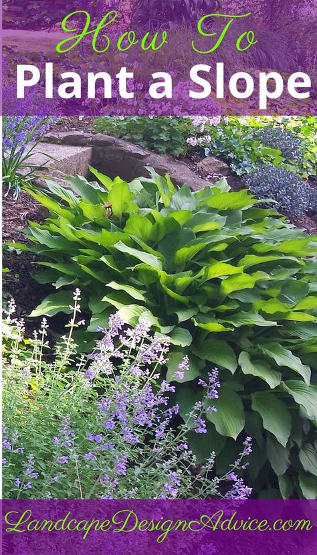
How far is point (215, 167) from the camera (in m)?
5.953
